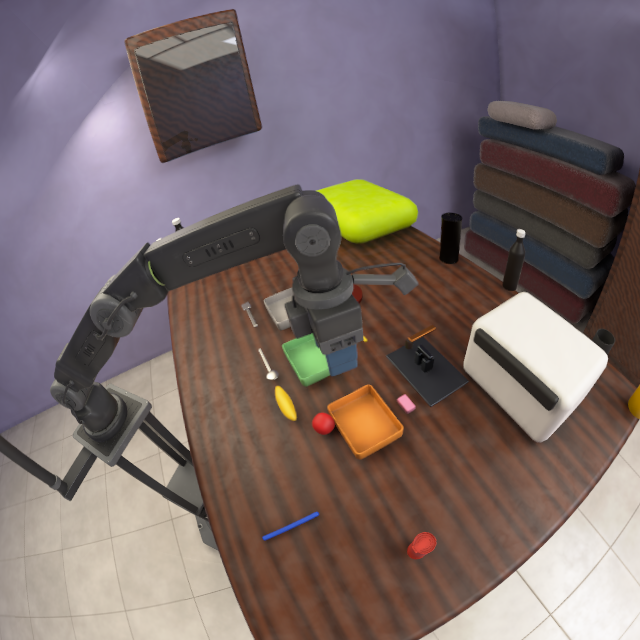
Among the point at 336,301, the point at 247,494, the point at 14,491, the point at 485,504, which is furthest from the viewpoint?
the point at 14,491

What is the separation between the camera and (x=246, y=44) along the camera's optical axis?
4.111 ft

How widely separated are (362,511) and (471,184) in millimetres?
2874

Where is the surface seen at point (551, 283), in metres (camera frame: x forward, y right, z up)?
(1.763, 1.571, 0.248)

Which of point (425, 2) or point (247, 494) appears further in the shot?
point (425, 2)

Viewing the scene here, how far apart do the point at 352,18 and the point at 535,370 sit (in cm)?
213.3

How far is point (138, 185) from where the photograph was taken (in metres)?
1.472

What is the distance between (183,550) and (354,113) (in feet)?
8.659

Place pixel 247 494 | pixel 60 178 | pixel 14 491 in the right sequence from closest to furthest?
1. pixel 247 494
2. pixel 60 178
3. pixel 14 491

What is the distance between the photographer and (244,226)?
1.129ft

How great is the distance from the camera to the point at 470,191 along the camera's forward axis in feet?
8.446

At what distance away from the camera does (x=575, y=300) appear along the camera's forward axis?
1611mm

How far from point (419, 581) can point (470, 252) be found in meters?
2.482

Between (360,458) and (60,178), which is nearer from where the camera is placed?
(360,458)

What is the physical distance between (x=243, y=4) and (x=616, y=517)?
3.199 m

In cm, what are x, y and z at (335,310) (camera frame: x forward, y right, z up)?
(33.8, 1.6, 1.0)

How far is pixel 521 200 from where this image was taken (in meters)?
1.730

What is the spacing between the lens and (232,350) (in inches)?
38.17

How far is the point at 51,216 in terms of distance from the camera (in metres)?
1.291

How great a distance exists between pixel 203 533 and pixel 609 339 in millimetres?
1672

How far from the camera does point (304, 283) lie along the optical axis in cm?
33.3

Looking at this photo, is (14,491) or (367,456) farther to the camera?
(14,491)

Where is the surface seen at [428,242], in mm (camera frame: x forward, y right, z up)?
(1260, 455, 325)
